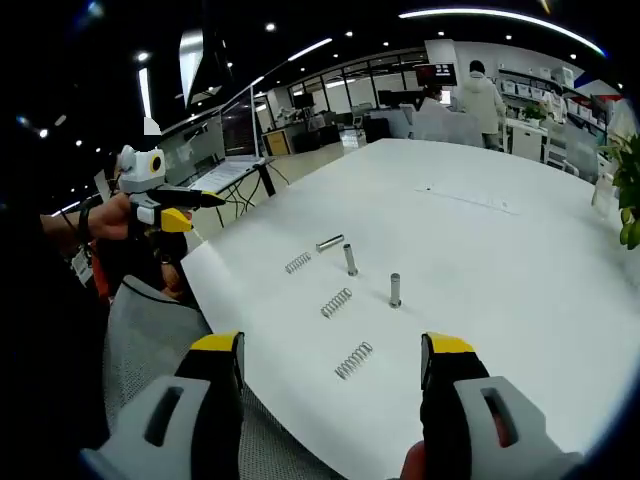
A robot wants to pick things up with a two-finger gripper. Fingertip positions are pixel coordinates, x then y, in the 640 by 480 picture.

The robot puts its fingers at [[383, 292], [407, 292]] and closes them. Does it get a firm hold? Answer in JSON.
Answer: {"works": true}

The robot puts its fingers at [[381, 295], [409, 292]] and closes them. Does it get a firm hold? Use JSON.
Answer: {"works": true}

